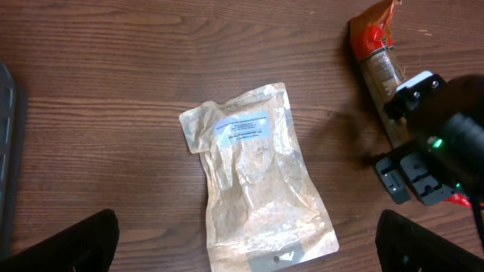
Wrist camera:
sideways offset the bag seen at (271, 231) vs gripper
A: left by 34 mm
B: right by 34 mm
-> B
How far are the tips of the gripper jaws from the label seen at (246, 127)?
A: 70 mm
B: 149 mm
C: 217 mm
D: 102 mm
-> C
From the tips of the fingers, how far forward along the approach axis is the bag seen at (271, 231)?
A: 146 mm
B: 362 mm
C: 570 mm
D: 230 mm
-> A
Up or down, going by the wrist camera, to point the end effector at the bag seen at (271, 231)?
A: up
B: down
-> B
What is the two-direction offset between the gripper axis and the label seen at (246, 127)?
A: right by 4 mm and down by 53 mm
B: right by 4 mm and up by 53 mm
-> A
